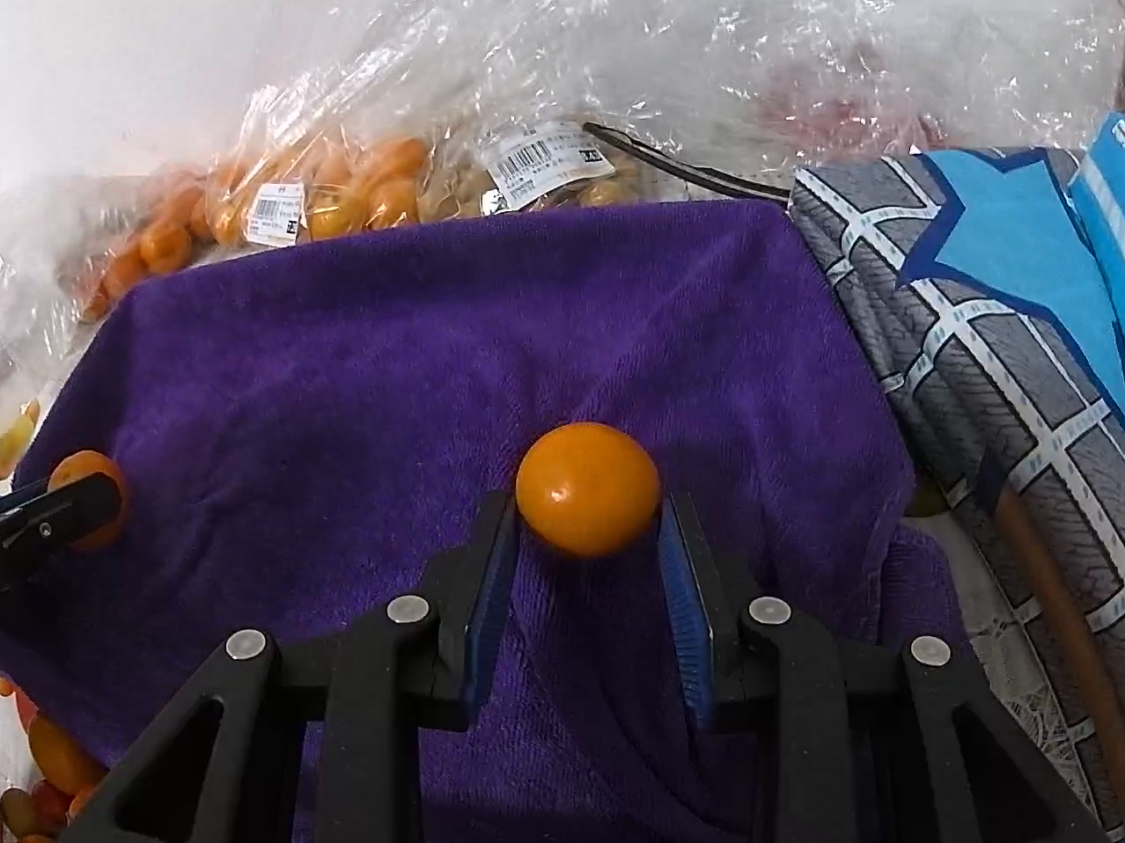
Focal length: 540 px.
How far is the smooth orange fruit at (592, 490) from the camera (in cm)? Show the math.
Physical size ≈ 3.0 cm
Edges: (522, 460), (654, 517)
Apparent size = √((654 - 522)² + (517 - 460)²) = 144 px
Distance from the camera = focal length · physical size / apparent size = 540 · 3.0 / 144 = 11.2 cm
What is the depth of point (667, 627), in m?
0.121
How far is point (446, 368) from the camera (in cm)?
18.9
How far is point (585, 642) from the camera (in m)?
0.120
